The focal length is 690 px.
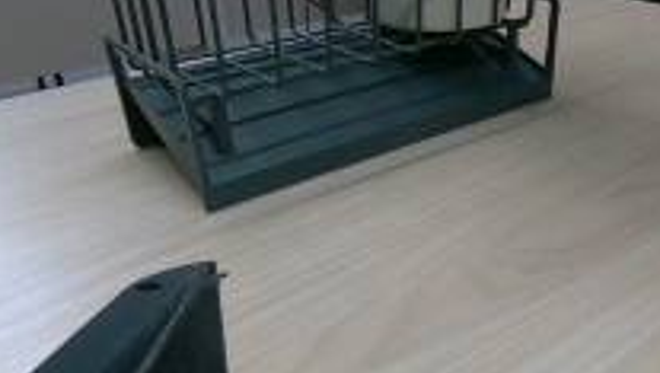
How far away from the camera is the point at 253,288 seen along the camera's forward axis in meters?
0.265

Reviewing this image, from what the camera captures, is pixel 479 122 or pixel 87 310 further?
pixel 479 122

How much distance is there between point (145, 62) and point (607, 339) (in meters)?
0.228

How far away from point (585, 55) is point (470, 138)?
183 mm

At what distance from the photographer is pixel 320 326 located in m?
0.241

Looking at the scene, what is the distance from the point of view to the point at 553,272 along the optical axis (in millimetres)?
257

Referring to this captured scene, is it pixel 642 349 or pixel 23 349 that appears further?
pixel 23 349

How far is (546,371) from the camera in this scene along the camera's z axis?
0.208 meters

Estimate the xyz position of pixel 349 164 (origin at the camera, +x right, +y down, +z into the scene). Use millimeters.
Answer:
(11, -11, 353)

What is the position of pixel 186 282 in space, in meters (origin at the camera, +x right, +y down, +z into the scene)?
(-0.018, 0.013, 0.092)

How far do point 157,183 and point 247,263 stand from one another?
0.306ft

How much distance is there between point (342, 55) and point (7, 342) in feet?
0.755

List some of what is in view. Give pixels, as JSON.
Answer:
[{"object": "dark wire basket", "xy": [317, 43]}]

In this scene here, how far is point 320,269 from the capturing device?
0.272m

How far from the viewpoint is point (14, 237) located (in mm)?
314

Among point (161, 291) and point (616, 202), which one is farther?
point (616, 202)

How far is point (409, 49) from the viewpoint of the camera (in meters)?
0.368

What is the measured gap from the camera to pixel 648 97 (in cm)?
41.8
